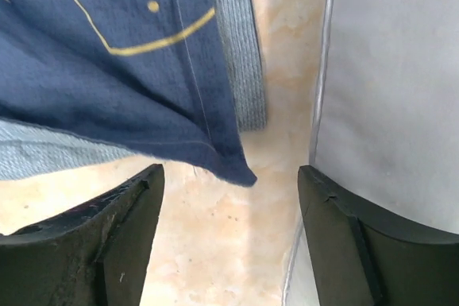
**What about the blue fabric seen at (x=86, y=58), within 2.7 inches of the jaw tips? (yes/no)**
no

